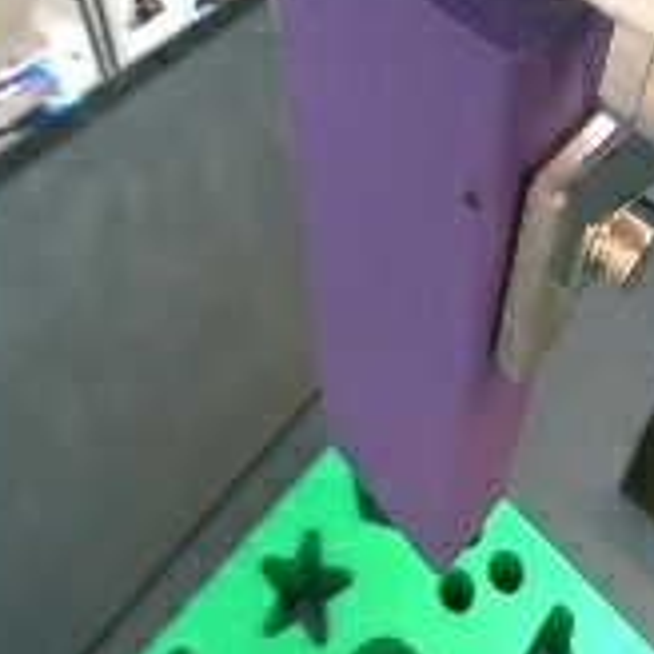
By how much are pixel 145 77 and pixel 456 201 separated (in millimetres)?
366

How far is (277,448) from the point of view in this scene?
47.6cm

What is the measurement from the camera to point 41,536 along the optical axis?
39.3 centimetres

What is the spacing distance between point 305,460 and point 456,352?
339mm

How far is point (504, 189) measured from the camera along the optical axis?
0.367 ft

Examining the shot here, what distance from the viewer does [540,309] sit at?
0.129 metres

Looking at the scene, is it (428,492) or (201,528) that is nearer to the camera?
(428,492)

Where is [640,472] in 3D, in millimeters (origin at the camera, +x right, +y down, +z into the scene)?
(217, 76, 412)

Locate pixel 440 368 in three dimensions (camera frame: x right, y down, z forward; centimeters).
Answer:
(2.8, 0.8, 15.1)

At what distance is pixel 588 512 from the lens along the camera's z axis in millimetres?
430

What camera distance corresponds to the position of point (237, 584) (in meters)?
0.373

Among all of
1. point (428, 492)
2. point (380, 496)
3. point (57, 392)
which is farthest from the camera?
point (57, 392)

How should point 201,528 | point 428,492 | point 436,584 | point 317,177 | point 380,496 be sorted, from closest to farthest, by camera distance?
1. point 317,177
2. point 428,492
3. point 380,496
4. point 436,584
5. point 201,528

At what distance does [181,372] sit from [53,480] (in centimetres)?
9.4

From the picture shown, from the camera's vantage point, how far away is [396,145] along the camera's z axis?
4.98 inches

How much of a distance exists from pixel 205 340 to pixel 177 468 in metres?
0.069

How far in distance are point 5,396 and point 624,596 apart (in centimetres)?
40.2

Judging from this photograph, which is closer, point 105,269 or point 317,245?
point 317,245

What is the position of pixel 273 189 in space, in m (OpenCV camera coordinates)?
(-0.039, -0.077, 0.478)

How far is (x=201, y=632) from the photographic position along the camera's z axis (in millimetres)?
361

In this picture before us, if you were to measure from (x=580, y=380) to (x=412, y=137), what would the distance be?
414mm

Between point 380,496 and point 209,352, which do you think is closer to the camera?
point 380,496

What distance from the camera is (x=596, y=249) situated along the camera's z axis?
0.380 feet
